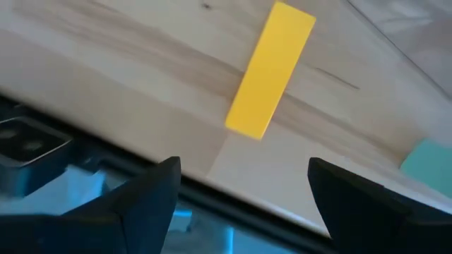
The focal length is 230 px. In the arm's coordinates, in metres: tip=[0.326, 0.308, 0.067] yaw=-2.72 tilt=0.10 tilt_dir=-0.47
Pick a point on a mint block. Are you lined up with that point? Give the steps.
Mint block: pixel (430, 164)
Spot straight below the gripper: (244, 125)
Offset right in the image ≈ 0.148 m
Offset up in the image ≈ -0.030 m
Image right, in the arm's axes = (cos(yaw), sin(yaw)) = (cos(-2.72), sin(-2.72)) = (-0.912, -0.409)
Image up, in the arm's axes = (-sin(yaw), cos(yaw)) = (0.409, -0.912)
Move = offset right × image right + offset up × image up = 0.148 × (-0.912, -0.409) + (-0.030) × (0.409, -0.912) = (-0.147, -0.033) m
Goal = tip + move = (0.326, 0.308) + (-0.147, -0.033) = (0.179, 0.275) m
Distance to move = √((-0.147)² + (-0.033)²) = 0.151 m
Lined up (within 0.02 m)? 0.151 ≥ 0.02, so no
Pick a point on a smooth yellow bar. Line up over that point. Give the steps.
Smooth yellow bar: pixel (272, 68)
Spot straight below the gripper: (244, 125)
Offset right in the image ≈ 0.017 m
Offset up in the image ≈ 0.043 m
Image right, in the arm's axes = (cos(yaw), sin(yaw)) = (cos(-2.72), sin(-2.72)) = (-0.912, -0.409)
Image up, in the arm's axes = (-sin(yaw), cos(yaw)) = (0.409, -0.912)
Move = offset right × image right + offset up × image up = 0.017 × (-0.912, -0.409) + 0.043 × (0.409, -0.912) = (0.002, -0.046) m
Goal = tip + move = (0.326, 0.308) + (0.002, -0.046) = (0.328, 0.262) m
Distance to move = √(0.002² + (-0.046)²) = 0.046 m
Lined up before moving (within 0.02 m)? 0.046 ≥ 0.02, so no
